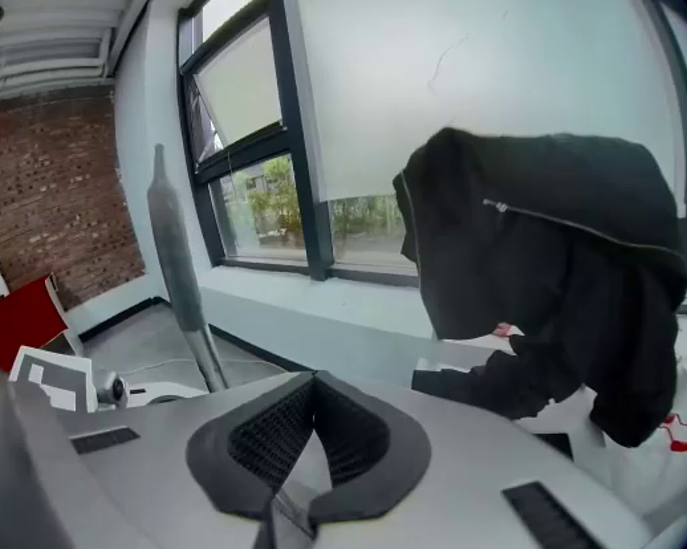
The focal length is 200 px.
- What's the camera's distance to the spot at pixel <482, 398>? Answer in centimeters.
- About 27cm.
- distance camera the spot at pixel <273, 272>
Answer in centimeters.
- About 108cm.
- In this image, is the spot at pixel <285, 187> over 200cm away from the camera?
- No.
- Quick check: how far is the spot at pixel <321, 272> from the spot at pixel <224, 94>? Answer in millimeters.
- About 1212mm.
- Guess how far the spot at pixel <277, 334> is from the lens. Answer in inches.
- About 33in.
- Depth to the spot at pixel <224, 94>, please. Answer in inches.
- About 32in.
